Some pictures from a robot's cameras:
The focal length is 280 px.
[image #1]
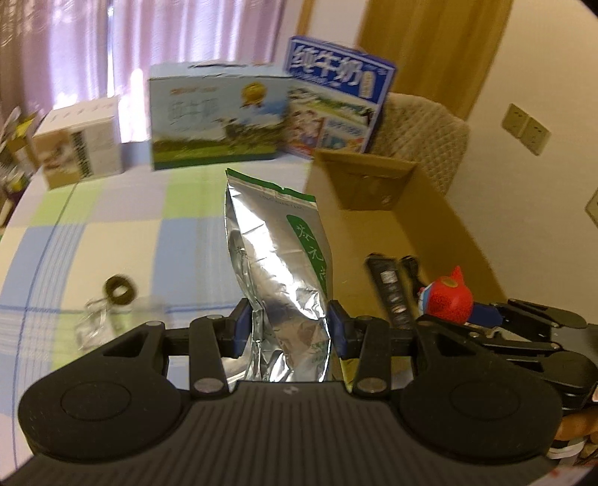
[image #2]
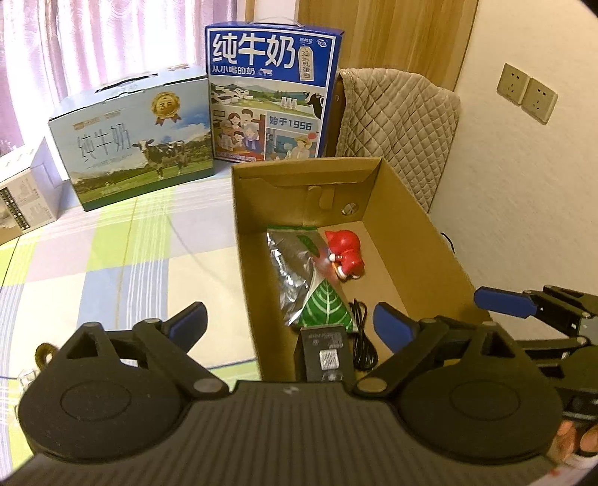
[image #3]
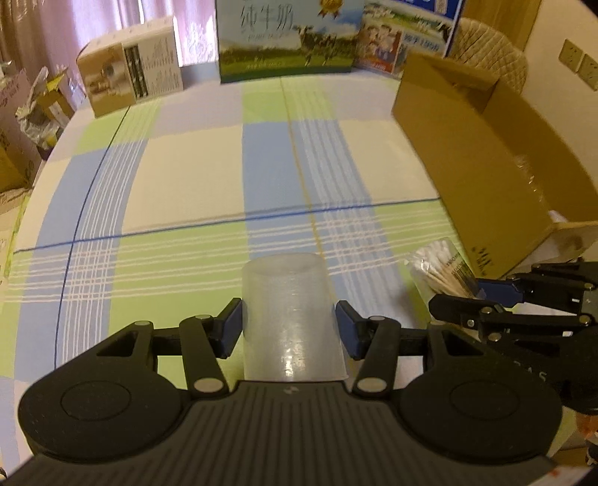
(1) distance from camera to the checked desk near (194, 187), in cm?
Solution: 31.4 centimeters
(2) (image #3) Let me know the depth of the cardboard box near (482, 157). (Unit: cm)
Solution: 23.1 centimeters
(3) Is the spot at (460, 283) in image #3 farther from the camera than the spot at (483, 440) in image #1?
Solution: yep
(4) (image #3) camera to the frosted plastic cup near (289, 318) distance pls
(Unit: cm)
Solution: 13.4 centimeters
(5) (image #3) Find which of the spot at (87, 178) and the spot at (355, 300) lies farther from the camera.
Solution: the spot at (87, 178)
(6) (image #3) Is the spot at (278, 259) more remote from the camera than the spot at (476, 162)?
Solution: nope
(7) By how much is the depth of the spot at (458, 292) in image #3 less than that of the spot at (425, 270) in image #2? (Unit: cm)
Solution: 15.0 centimeters
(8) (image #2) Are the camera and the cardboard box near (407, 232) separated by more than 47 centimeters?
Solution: nope
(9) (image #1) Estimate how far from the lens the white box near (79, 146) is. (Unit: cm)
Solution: 39.8 centimeters
